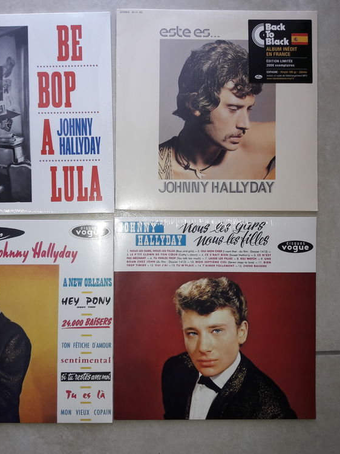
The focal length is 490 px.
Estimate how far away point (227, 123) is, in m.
0.767
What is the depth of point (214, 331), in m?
0.762
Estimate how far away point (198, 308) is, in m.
0.762
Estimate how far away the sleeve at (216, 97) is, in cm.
76.9
